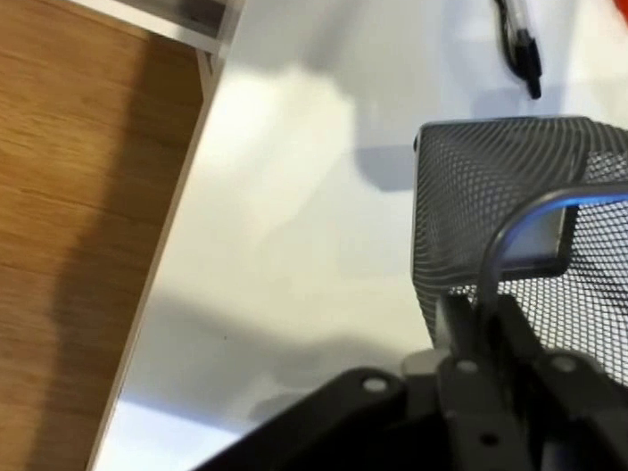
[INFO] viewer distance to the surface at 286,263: 34 cm
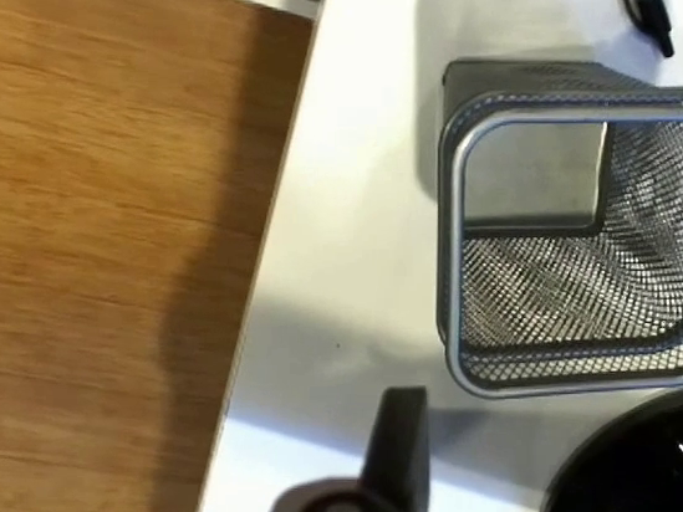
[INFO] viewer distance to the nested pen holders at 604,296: 34 cm
